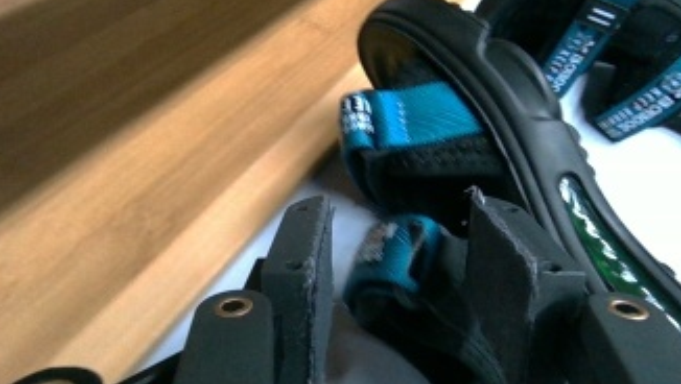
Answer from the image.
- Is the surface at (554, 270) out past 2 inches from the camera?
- yes
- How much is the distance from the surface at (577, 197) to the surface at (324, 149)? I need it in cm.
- Around 11.2 centimetres, point to point.
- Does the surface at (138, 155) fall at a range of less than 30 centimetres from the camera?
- yes
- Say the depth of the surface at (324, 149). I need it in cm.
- I'd estimate 20.3 centimetres.
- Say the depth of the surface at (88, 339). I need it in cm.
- Roughly 14.3 centimetres from the viewpoint.
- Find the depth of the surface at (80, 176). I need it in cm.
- Approximately 18.0 centimetres.
